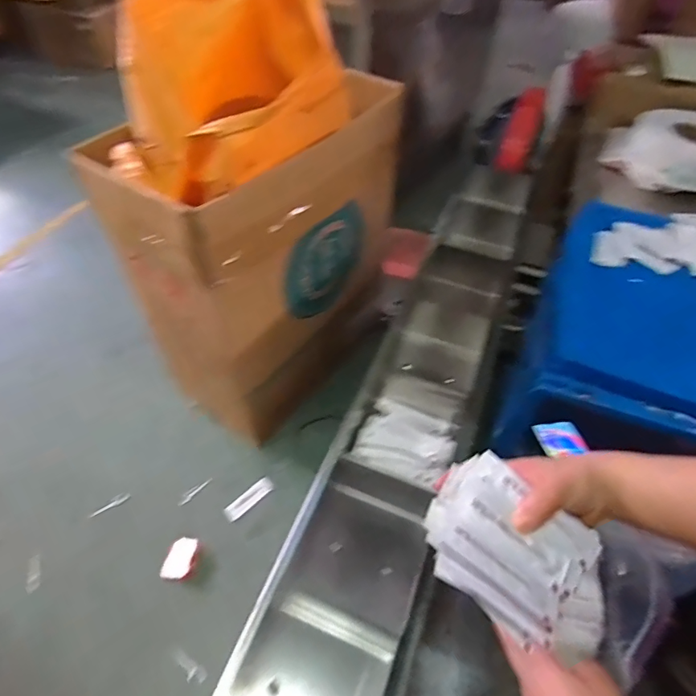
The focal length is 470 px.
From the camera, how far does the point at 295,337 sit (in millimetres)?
1051

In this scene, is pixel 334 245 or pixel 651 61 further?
pixel 651 61

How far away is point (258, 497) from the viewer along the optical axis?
914mm

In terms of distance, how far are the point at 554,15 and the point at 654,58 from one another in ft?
3.074

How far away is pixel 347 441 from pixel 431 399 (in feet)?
0.505

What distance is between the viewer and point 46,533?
0.878m

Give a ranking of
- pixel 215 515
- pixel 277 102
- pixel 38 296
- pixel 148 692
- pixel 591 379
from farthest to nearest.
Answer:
pixel 38 296, pixel 215 515, pixel 148 692, pixel 591 379, pixel 277 102

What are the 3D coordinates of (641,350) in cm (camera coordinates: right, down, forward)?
(52.1, 0.5, 84.2)

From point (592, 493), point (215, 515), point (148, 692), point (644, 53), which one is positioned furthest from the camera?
point (644, 53)

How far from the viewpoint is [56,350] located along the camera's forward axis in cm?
138.6

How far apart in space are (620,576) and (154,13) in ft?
3.173

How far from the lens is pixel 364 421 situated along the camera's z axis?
2.169ft

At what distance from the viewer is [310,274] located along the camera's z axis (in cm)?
82.5

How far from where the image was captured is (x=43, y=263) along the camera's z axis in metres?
1.539

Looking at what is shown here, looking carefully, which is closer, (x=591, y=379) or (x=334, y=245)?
(x=591, y=379)

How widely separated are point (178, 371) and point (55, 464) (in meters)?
0.315

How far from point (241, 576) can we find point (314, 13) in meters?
0.966

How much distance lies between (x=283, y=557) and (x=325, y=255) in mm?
501

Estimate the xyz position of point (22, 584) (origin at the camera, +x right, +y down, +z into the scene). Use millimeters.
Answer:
(-577, 420, 818)

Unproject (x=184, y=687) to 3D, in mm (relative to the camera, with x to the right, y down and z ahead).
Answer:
(-254, 527, 722)

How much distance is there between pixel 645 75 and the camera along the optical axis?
1.135 m

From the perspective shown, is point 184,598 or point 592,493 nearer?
point 592,493

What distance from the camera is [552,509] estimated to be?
37.8cm
